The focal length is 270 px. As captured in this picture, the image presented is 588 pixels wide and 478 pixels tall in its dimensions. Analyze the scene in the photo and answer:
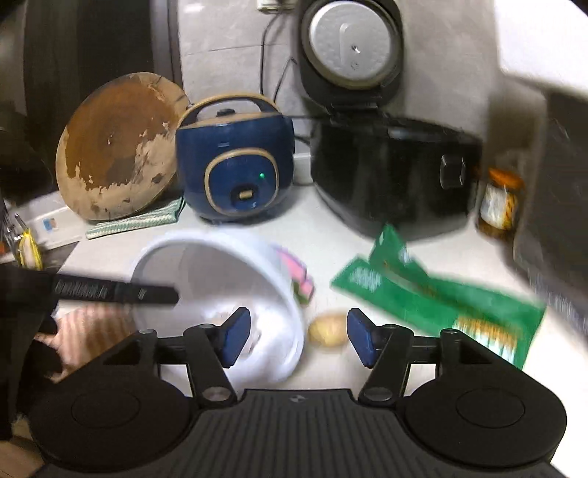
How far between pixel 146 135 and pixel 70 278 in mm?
468

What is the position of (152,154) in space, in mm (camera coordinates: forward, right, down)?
(489, -306, -200)

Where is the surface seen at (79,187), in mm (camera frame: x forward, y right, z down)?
(478, -514, -148)

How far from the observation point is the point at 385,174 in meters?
0.342

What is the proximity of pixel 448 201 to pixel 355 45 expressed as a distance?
390mm

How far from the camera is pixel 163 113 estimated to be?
1.532 feet

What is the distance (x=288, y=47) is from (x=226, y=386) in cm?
65.8

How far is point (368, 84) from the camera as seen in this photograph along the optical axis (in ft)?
1.680

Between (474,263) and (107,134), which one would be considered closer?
(474,263)

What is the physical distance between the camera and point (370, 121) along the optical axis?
47.9 centimetres

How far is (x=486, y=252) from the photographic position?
366mm

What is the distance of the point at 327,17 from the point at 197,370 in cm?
61.7

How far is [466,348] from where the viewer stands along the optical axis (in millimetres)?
75

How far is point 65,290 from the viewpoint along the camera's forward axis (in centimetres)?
12.2

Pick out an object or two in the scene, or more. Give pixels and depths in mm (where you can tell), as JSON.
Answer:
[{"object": "small potato", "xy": [327, 334], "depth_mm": 239}, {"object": "blurred green wrapper", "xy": [441, 305], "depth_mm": 261}, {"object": "tilted white paper bowl", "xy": [221, 279]}]

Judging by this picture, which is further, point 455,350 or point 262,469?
point 455,350

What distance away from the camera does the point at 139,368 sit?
62 millimetres

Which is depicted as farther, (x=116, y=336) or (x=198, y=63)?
(x=198, y=63)
